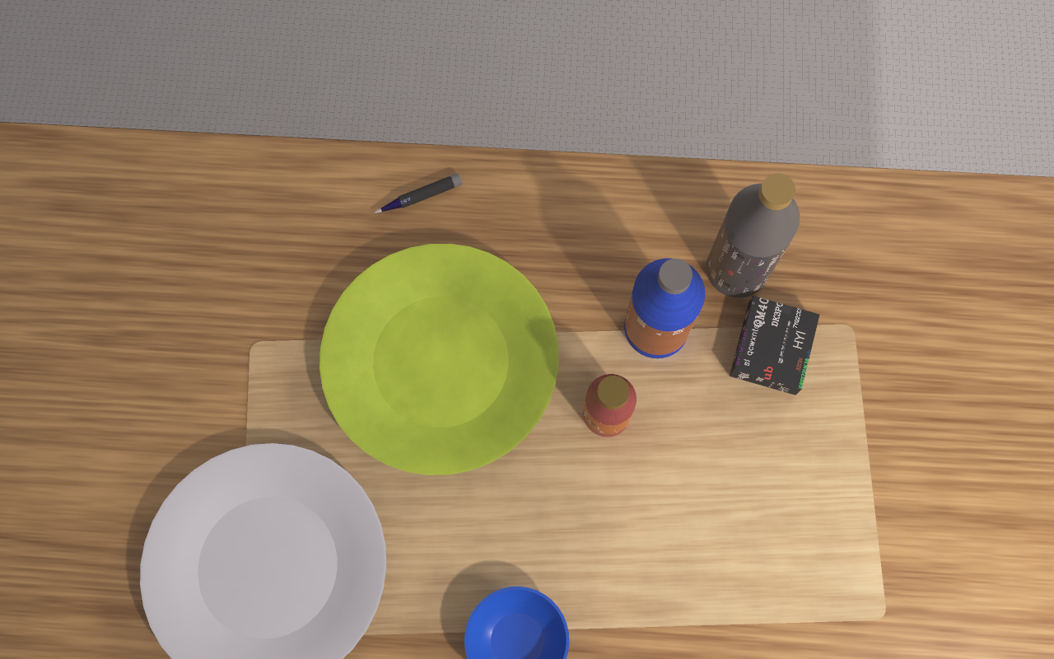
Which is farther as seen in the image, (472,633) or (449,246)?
(449,246)

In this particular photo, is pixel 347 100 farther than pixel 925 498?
Yes

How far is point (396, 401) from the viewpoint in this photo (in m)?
1.160

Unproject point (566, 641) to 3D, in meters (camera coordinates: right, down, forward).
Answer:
(0.037, 0.295, 1.065)

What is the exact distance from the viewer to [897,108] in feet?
7.237

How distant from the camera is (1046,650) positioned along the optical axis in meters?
1.091

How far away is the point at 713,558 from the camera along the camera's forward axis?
111.7 cm

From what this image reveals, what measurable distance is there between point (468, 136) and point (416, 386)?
112.2 centimetres

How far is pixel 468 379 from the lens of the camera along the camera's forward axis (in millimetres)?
1165

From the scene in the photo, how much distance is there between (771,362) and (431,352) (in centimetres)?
34.9

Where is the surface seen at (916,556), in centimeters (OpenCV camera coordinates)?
(38.6, 22.5, 111.7)

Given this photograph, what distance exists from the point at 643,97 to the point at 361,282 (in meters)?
1.189

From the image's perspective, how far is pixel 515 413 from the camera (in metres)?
1.145

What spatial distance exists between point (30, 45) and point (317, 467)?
155.3cm

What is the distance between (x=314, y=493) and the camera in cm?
112.9

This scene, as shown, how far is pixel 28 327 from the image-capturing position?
1191 millimetres

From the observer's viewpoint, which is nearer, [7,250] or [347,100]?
[7,250]
